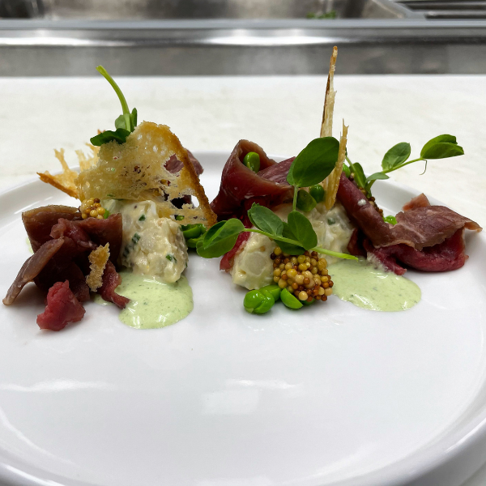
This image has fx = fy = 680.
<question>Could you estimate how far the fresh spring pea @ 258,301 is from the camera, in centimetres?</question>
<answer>about 20.6 cm</answer>
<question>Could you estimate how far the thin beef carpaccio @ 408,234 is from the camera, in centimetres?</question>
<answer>about 22.6 cm</answer>
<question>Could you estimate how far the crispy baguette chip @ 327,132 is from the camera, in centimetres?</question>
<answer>about 21.4 cm</answer>
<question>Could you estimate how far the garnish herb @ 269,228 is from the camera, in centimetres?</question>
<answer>about 20.6 cm</answer>
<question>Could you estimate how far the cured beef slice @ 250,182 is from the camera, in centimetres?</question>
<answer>about 21.6 cm</answer>
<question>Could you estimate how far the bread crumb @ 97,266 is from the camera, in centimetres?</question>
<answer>about 20.8 cm</answer>
